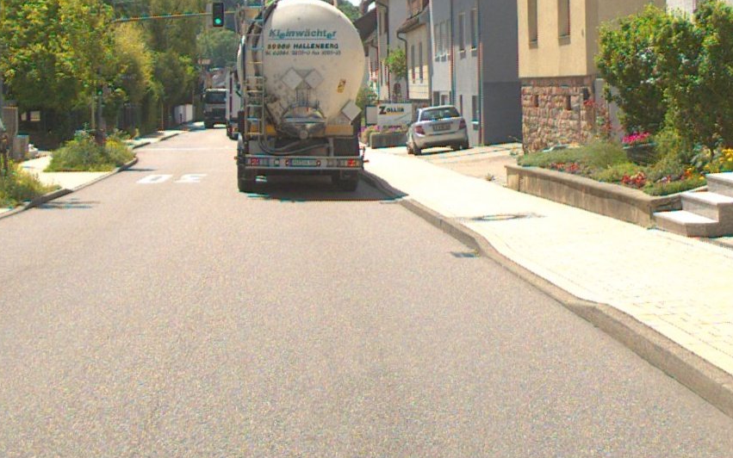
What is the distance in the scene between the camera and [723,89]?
17.2 meters

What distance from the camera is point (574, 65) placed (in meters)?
30.6

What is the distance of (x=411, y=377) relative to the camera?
809 centimetres

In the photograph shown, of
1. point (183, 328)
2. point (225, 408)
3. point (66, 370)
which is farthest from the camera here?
point (183, 328)

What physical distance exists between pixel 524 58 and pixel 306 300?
1030 inches

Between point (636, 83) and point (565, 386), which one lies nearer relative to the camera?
point (565, 386)

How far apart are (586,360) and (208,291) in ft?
14.9

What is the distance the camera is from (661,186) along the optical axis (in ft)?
52.3

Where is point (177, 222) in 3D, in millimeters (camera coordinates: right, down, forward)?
(-2722, -96, 20260)

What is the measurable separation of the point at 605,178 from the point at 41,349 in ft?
37.0

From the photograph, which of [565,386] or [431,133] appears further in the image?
[431,133]

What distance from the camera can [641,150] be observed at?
1914 centimetres

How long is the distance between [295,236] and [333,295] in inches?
237

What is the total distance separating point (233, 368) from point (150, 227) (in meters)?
11.3

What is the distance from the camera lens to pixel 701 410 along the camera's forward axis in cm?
720

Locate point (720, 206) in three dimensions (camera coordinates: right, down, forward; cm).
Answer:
(364, -22, 1424)

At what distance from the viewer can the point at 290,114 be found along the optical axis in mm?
26503

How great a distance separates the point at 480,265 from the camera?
14.2m

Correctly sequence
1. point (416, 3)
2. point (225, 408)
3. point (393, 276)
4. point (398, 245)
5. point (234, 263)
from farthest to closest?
1. point (416, 3)
2. point (398, 245)
3. point (234, 263)
4. point (393, 276)
5. point (225, 408)

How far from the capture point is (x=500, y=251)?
50.1 ft

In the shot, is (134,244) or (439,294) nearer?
(439,294)

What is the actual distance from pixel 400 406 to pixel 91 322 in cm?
355

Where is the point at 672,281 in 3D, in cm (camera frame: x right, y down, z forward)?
(252, 42, 1148)
